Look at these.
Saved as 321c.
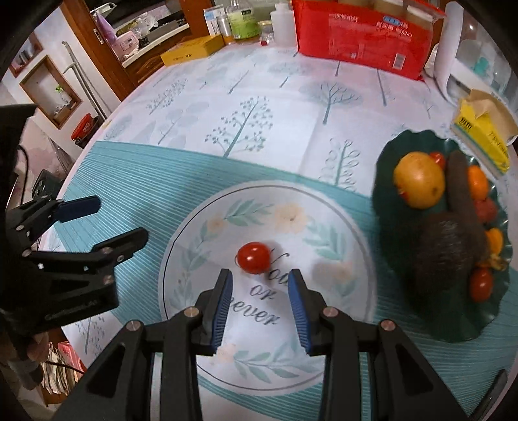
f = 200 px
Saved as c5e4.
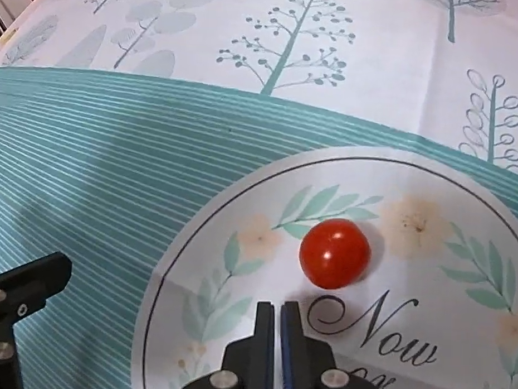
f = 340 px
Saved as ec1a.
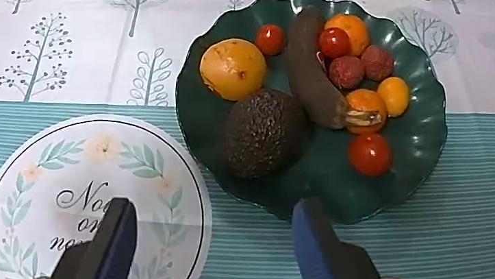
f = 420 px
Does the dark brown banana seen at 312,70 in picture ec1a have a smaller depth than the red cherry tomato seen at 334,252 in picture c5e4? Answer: no
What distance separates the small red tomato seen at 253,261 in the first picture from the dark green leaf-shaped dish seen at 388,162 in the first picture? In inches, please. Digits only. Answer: 6.2
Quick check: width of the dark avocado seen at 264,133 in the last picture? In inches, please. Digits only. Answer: 2.7
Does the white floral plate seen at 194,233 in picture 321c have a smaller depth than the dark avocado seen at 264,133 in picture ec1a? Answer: yes
